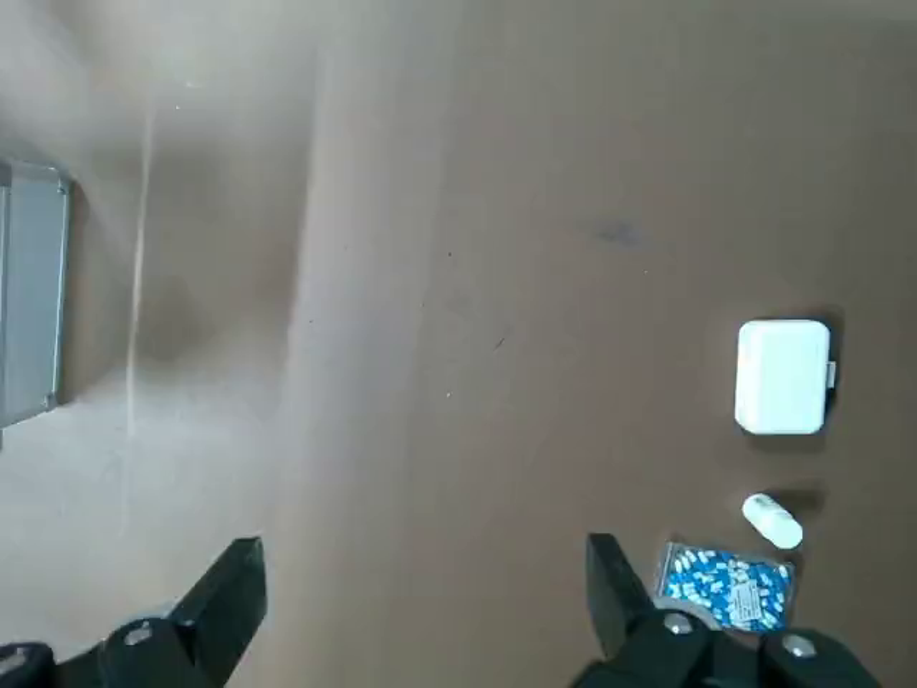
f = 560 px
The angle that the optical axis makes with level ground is 81 deg.
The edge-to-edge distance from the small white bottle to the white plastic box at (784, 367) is 8 cm.
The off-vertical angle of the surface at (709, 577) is 82 deg.
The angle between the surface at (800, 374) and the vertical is 89 deg.
